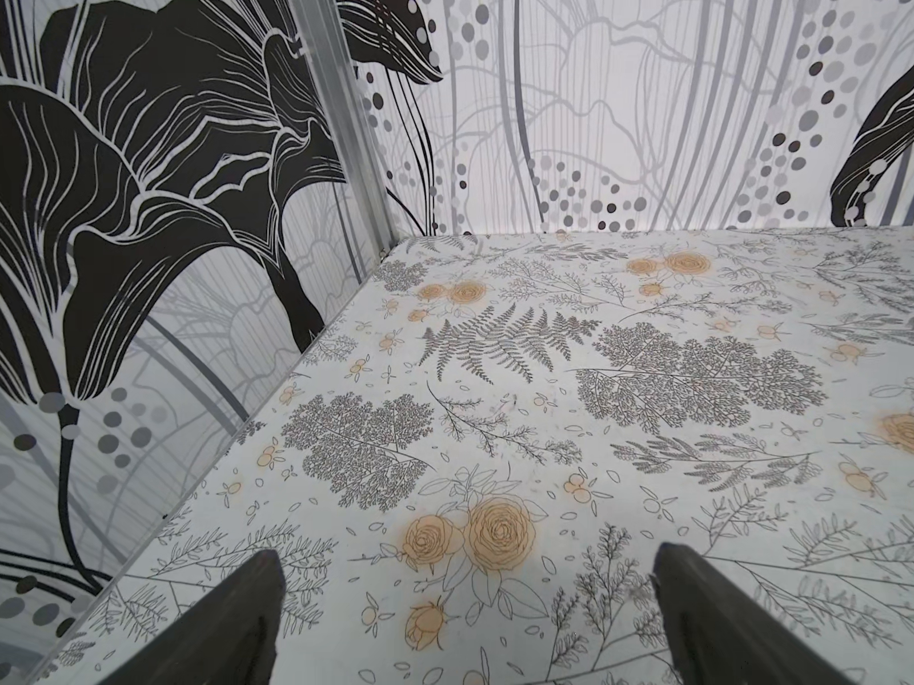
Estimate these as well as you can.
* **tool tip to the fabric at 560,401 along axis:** 17.2 cm
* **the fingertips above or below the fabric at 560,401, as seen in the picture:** below
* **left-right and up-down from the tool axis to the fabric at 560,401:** right: 6.9 cm, down: 7.4 cm
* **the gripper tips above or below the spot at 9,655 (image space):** above
